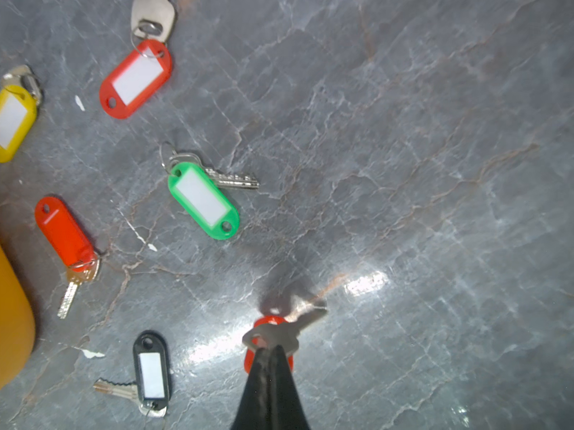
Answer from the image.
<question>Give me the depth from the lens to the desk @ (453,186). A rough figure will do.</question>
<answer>5 inches</answer>
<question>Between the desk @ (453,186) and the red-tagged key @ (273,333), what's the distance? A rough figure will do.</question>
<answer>5 inches</answer>
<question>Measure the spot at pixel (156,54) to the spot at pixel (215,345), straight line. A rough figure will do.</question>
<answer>6 inches</answer>
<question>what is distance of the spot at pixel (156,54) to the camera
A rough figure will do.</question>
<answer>5 inches</answer>
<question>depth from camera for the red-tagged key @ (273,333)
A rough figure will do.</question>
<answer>5 inches</answer>
